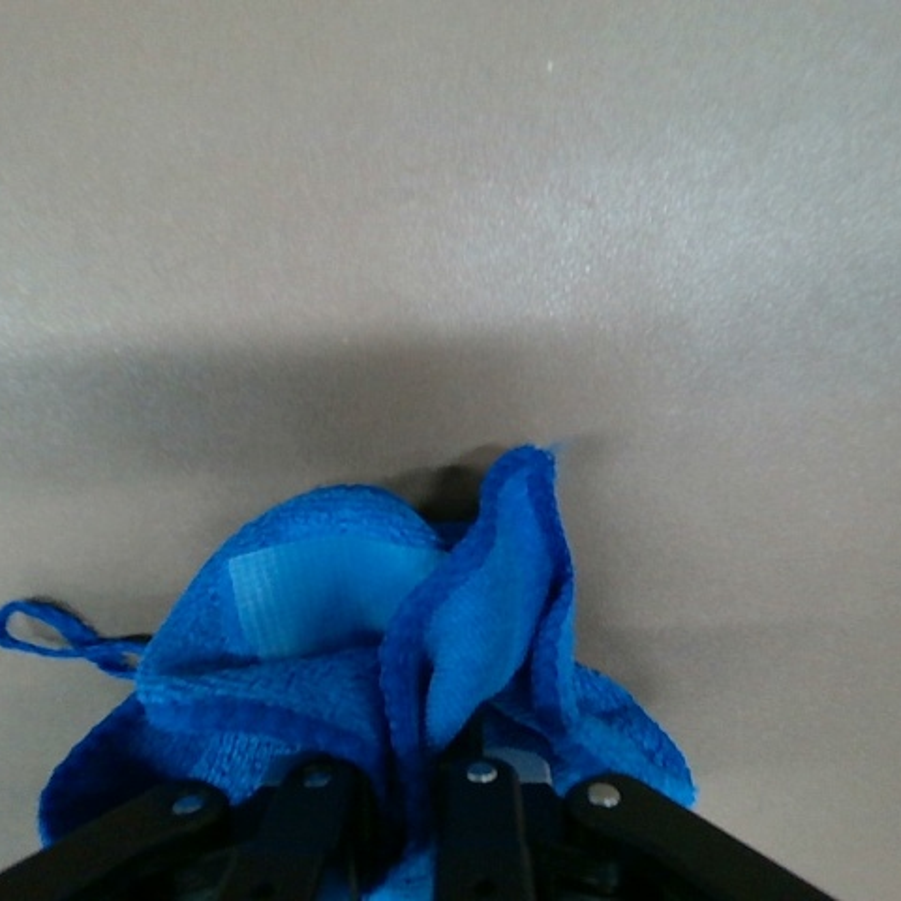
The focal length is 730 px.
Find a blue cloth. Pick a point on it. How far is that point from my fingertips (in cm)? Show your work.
Where the fingertips would meet: pixel (416, 718), depth ≈ 16.4 cm
Blue cloth: pixel (350, 627), depth ≈ 13.6 cm
Ahead = object depth − fingertip depth = 13.6 − 16.4 = -2.8 cm
Right of the fingertips ≈ -1.1 cm
Down from the fingertips ≈ -2.7 cm
Total distance = √(ahead² + right² + down²) = √((-2.8)² + (-1.1)² + (-2.7)²) = 4.0 cm
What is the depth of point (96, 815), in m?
0.131
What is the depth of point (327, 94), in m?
0.142
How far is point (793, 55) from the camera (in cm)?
13.8
